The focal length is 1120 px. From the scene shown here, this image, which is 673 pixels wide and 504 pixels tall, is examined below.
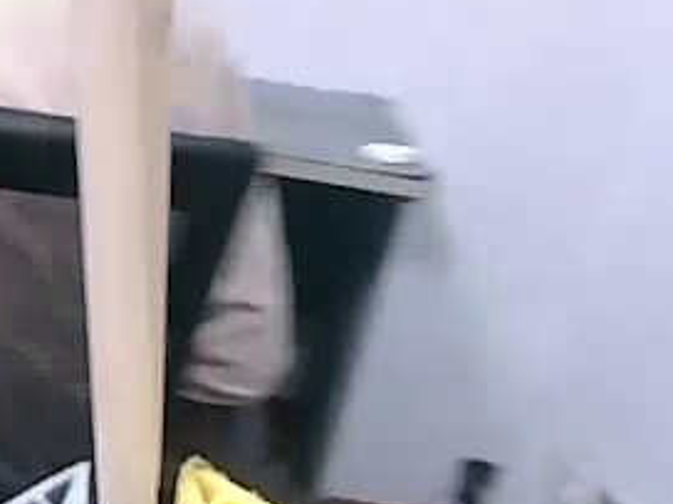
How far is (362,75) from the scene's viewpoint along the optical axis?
5.092ft

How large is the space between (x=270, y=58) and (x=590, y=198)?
461 millimetres

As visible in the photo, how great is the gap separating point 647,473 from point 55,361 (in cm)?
85.3

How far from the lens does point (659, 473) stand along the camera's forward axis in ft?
4.099

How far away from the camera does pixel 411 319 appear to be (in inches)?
63.69

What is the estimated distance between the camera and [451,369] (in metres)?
1.626

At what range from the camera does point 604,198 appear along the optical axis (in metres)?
1.467

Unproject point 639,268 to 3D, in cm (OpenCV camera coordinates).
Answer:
(34.4, 1.9, 135.4)

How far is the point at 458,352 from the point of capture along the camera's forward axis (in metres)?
1.621

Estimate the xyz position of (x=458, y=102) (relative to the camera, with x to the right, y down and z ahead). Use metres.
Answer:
(0.172, -0.213, 1.655)

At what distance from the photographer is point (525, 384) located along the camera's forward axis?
1588 millimetres

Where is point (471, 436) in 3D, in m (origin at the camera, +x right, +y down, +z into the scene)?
(0.190, 0.263, 1.639)

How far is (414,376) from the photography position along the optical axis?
1.633 meters

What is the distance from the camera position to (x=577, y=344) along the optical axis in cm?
145.5
